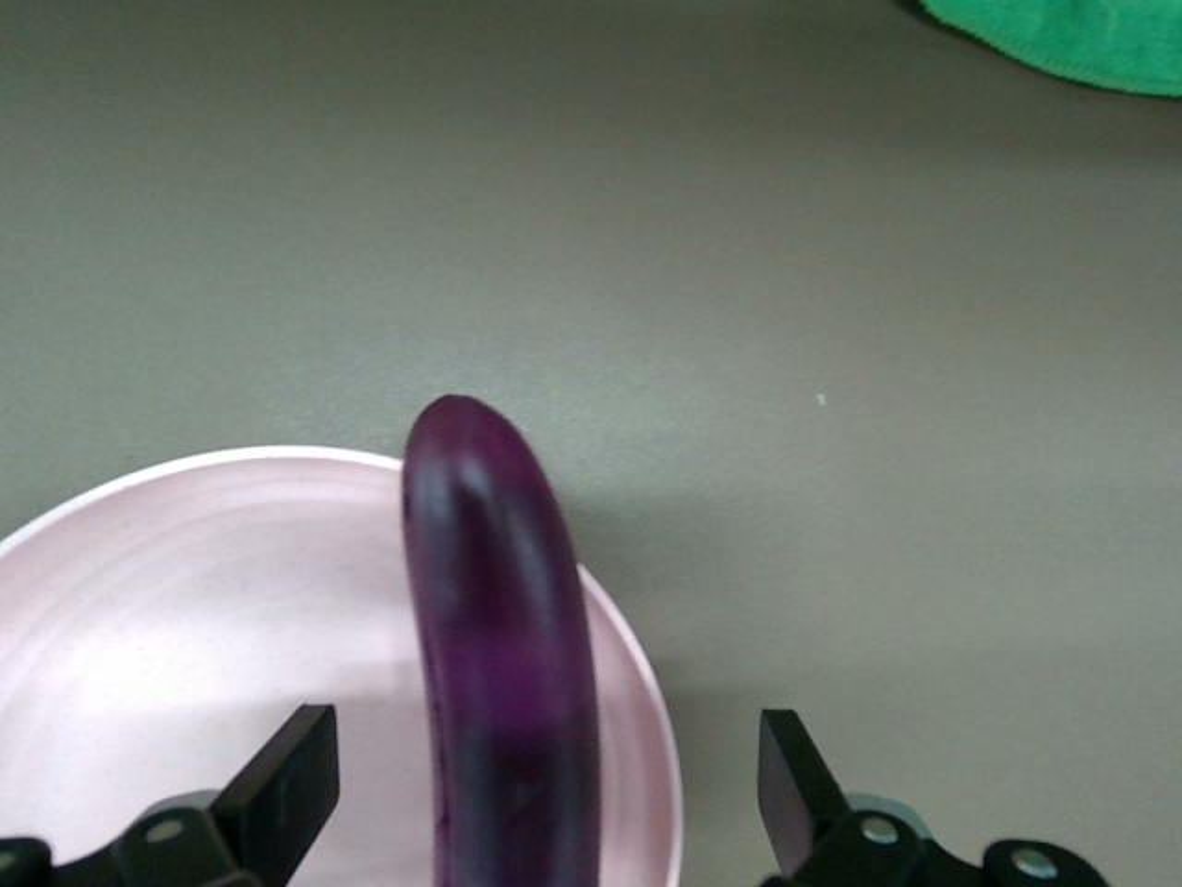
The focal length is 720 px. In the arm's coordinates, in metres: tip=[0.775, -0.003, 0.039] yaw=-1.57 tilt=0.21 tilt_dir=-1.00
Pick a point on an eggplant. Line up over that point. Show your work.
Eggplant: pixel (497, 666)
Where the gripper would land: (551, 722)
Error right in the picture ~ -0.013 m
Error up in the picture ~ 0.017 m
Picture right, in the arm's axes = (cos(yaw), sin(yaw)) = (cos(-1.57), sin(-1.57)) = (0.001, -1.000)
Picture up, in the arm's axes = (-sin(yaw), cos(yaw)) = (1.000, 0.001)
Move = error right * picture right + error up * picture up = -0.013 * (0.001, -1.000) + 0.017 * (1.000, 0.001) = (0.017, 0.013) m
Goal = tip + move = (0.775, -0.003) + (0.017, 0.013) = (0.792, 0.010) m
Distance to move = sqrt(0.017**2 + 0.013**2) = 0.021 m
Already lined up (within 0.02 m)? 0.021 >= 0.02, so no
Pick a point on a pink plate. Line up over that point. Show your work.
Pink plate: pixel (185, 610)
Where the gripper would land: (551, 722)
Error right in the picture ~ -0.092 m
Error up in the picture ~ 0.022 m
Picture right, in the arm's axes = (cos(yaw), sin(yaw)) = (cos(-1.57), sin(-1.57)) = (0.001, -1.000)
Picture up, in the arm's axes = (-sin(yaw), cos(yaw)) = (1.000, 0.001)
Move = error right * picture right + error up * picture up = -0.092 * (0.001, -1.000) + 0.022 * (1.000, 0.001) = (0.022, 0.092) m
Goal = tip + move = (0.775, -0.003) + (0.022, 0.092) = (0.797, 0.089) m
Distance to move = sqrt(0.022**2 + 0.092**2) = 0.095 m
Already lined up (within 0.02 m)? 0.095 >= 0.02, so no
